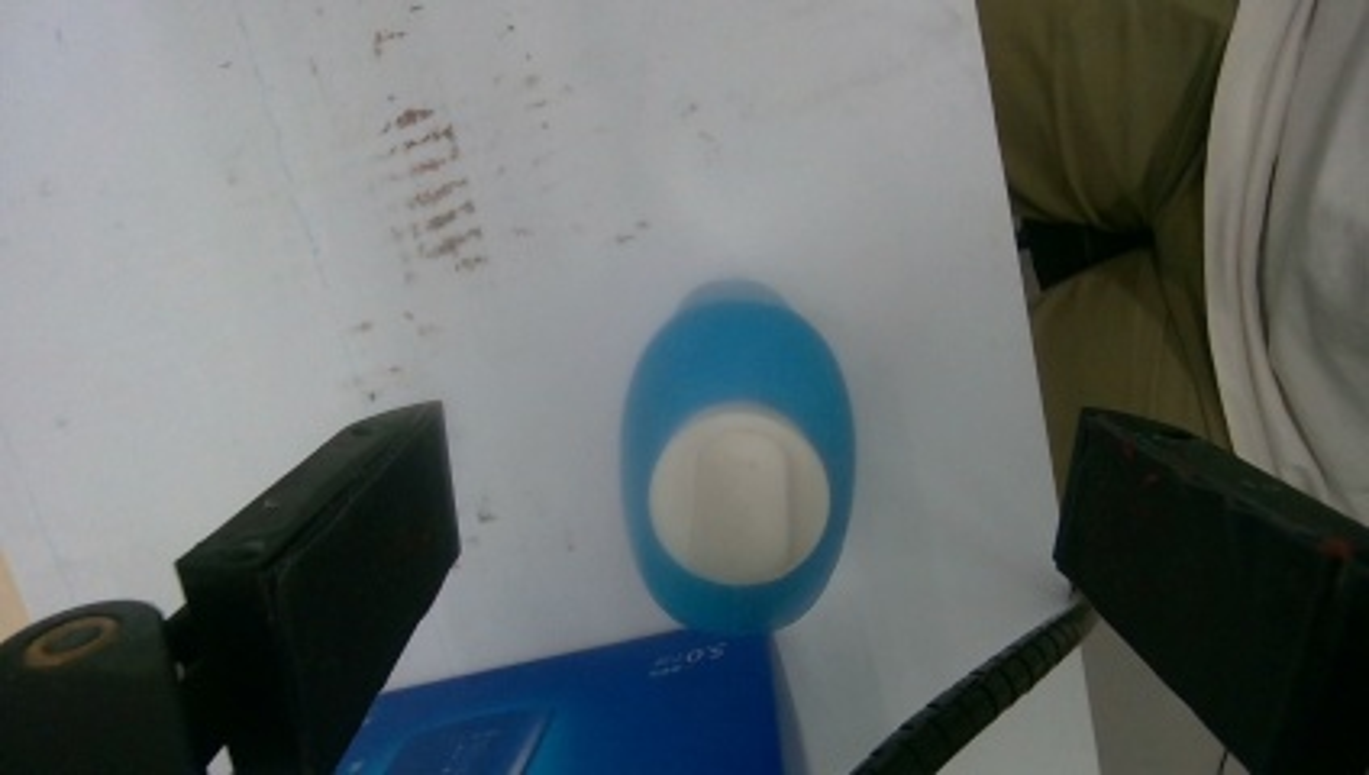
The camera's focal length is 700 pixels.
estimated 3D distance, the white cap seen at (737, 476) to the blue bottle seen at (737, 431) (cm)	0.8
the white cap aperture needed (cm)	3.1
